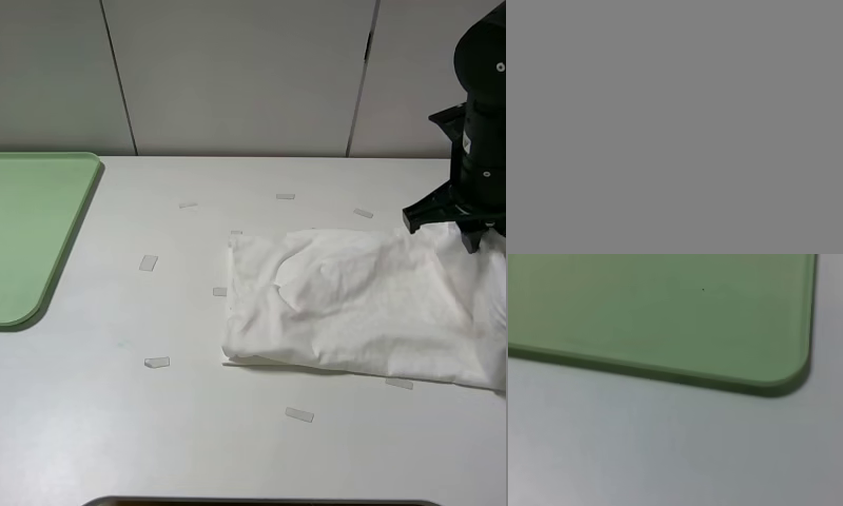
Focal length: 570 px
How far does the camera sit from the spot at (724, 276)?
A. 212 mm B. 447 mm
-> B
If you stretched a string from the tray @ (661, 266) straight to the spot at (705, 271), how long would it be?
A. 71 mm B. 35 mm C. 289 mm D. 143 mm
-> B
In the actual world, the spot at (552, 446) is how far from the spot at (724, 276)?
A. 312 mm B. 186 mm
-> B
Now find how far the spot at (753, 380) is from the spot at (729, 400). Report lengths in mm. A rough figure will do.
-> 22 mm
